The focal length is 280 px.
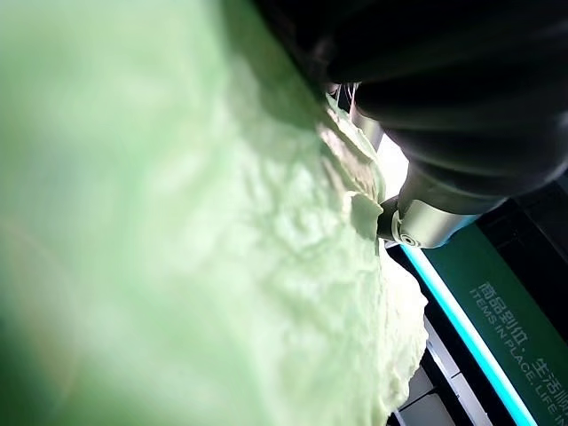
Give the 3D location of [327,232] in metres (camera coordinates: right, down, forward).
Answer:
(0.010, 0.001, 0.074)

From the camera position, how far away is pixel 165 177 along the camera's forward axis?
49mm

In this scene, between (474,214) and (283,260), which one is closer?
(283,260)

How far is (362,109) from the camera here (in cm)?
6.1

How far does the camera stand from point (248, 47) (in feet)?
0.173

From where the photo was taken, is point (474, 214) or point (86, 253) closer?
point (86, 253)

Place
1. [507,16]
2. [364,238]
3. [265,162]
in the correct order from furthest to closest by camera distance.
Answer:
[364,238], [265,162], [507,16]

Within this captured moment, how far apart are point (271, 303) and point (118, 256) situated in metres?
0.031

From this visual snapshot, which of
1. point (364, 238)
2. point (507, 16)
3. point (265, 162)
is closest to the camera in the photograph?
point (507, 16)

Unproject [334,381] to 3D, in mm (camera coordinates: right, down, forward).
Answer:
(12, 41, 77)

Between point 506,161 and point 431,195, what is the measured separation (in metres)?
0.032

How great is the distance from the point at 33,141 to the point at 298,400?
7.0cm

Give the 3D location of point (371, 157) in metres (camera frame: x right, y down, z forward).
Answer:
(0.027, -0.025, 0.096)

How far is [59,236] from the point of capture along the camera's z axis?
41 millimetres

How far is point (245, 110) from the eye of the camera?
0.057 meters

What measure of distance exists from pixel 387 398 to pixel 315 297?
2.23 inches

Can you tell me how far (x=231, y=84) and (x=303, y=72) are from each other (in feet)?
0.064

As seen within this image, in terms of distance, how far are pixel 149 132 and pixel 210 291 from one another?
0.030 m

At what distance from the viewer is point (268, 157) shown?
62mm

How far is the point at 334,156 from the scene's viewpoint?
7.7cm

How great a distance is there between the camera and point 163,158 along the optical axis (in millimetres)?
49

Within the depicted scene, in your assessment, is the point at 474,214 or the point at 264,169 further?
the point at 474,214

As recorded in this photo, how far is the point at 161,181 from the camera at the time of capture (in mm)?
49
